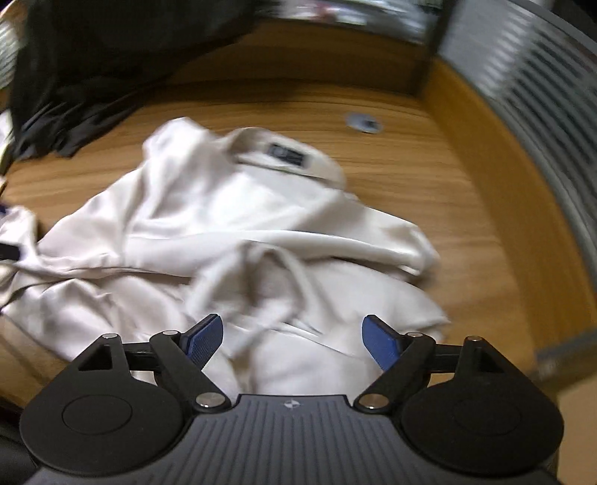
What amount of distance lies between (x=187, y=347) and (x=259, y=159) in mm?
257

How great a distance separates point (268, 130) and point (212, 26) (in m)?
0.19

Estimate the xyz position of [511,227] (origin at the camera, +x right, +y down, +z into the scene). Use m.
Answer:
(0.315, -0.036, 0.307)

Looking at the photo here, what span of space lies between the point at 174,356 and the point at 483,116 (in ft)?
1.64

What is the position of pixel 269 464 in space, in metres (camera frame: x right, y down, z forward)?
(-0.004, 0.037, 0.038)

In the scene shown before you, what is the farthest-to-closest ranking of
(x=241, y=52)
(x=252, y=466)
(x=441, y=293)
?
(x=241, y=52), (x=441, y=293), (x=252, y=466)

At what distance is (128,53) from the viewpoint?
0.32 meters

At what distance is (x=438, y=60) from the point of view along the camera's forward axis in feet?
1.29

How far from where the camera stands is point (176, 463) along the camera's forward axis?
3.6cm

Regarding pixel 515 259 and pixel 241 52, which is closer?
pixel 515 259

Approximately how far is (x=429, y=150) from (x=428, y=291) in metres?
0.25

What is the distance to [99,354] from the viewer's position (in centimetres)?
7.2

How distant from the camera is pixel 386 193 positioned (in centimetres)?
33.9

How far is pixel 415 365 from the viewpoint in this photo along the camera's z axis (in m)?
0.07

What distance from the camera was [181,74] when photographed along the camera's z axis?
1.407ft

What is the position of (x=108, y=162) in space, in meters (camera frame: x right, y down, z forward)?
(-0.266, -0.132, 0.326)

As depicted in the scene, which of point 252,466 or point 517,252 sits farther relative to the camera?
point 517,252

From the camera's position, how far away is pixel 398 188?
13.60 inches

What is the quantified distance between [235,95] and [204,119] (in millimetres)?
90

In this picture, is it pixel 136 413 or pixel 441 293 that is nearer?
pixel 136 413

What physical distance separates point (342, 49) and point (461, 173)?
318 mm

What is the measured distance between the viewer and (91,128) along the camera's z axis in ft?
1.14

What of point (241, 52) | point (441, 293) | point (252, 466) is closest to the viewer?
point (252, 466)
